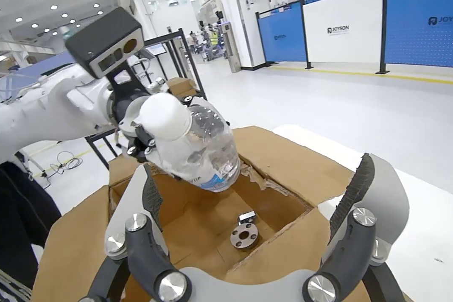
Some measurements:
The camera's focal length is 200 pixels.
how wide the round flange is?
5.5 centimetres
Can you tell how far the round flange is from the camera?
Close to 40.2 centimetres.
